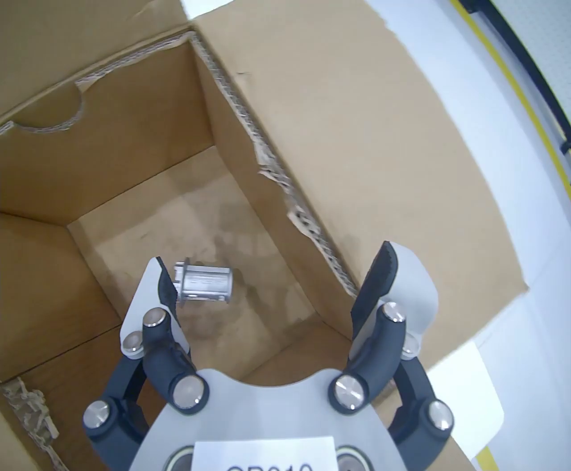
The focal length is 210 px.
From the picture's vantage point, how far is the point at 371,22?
5.99 inches

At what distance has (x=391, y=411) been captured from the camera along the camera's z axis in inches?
5.71

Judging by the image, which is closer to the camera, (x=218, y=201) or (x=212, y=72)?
(x=212, y=72)

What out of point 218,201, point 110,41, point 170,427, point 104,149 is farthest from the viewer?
point 218,201

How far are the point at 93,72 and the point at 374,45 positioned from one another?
20.4 cm

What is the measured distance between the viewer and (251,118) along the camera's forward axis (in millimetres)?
148

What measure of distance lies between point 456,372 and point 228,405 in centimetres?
43.9

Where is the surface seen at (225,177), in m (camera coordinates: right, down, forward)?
(-0.073, -0.075, 0.287)

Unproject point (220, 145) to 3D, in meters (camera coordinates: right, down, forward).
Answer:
(-0.072, -0.107, 0.259)

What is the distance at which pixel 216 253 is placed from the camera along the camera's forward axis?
0.278 m

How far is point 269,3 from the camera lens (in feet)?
0.480

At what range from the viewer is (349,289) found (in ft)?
0.495

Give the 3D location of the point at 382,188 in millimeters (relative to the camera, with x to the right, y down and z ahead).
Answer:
(73, -32, 150)

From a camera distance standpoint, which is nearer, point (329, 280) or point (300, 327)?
point (329, 280)

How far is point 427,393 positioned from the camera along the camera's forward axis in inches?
2.72

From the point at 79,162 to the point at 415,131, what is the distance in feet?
0.953

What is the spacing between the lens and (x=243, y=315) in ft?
0.912

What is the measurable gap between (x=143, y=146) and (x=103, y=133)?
44 mm

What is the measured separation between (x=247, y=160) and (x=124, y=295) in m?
0.225

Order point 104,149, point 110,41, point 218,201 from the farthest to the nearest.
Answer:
point 218,201 → point 104,149 → point 110,41

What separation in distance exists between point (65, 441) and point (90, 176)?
0.225 meters

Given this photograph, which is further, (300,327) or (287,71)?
(300,327)

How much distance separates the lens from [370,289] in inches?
3.58
